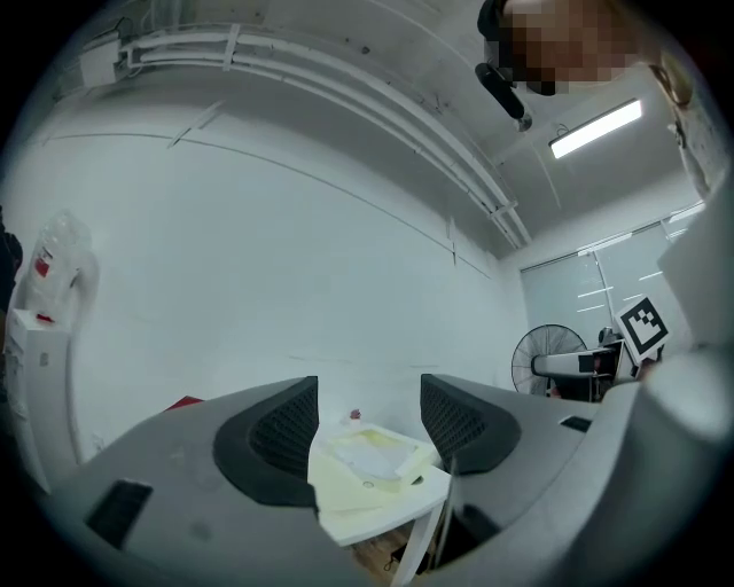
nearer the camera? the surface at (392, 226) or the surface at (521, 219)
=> surface at (392, 226)
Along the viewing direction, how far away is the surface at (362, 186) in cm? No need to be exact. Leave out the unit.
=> 123
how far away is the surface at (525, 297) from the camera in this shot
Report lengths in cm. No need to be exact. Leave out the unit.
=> 202
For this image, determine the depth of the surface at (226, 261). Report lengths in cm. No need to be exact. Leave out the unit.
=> 66
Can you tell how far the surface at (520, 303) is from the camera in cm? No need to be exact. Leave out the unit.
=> 206
